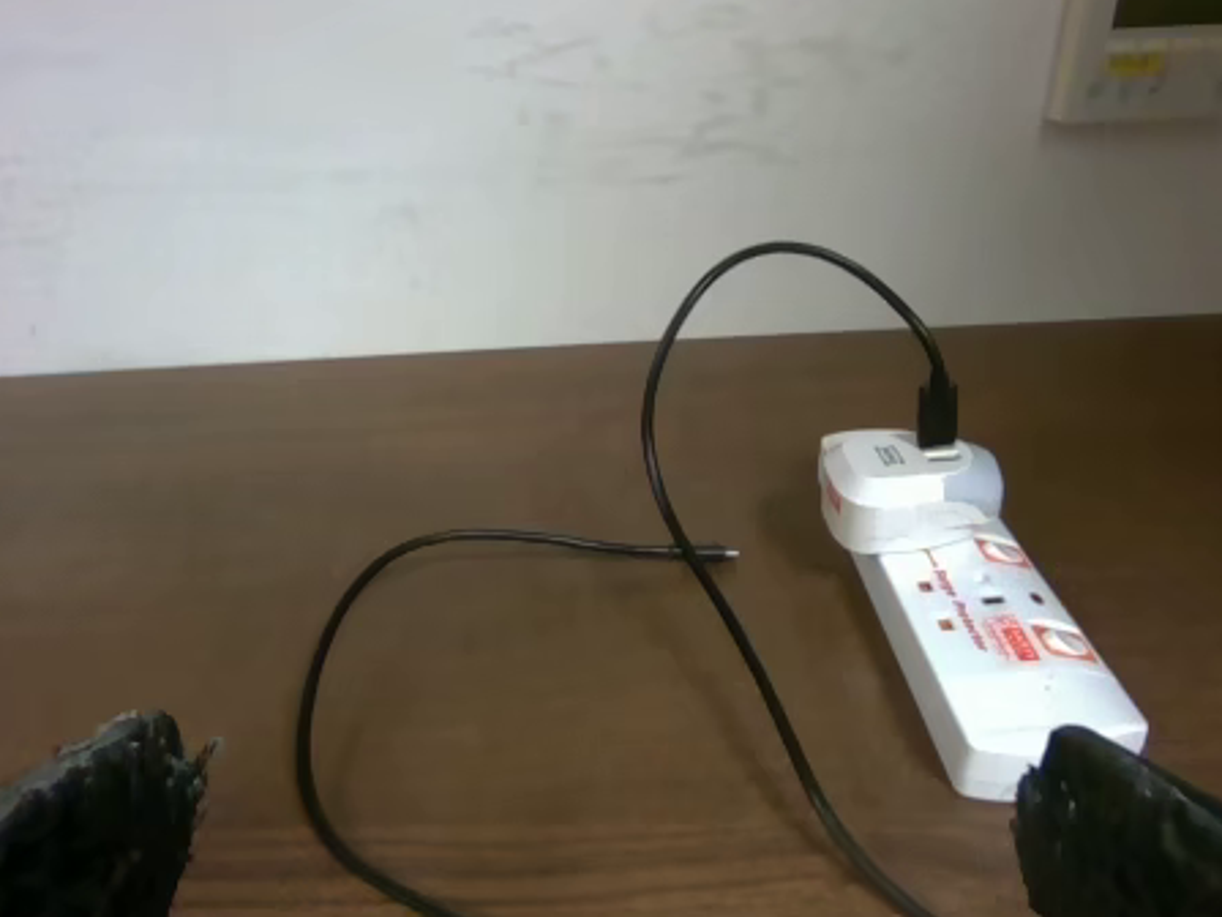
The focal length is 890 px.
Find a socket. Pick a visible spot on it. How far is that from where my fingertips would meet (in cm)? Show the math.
Where the fingertips would meet: pixel (614, 764), depth ≈ 9.5 cm
Socket: pixel (977, 620), depth ≈ 32.5 cm
Forward = object depth - fingertip depth = 32.5 - 9.5 = 23.0 cm
Right of the fingertips ≈ 13.3 cm
Down from the fingertips ≈ 3.2 cm
Distance = √(forward² + right² + down²) = √(23.0² + 13.3² + 3.2²) = 26.8 cm
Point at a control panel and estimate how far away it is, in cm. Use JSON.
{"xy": [1185, 17], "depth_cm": 52.6}
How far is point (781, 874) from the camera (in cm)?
27.2
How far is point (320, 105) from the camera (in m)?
0.542
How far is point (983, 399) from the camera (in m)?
0.536
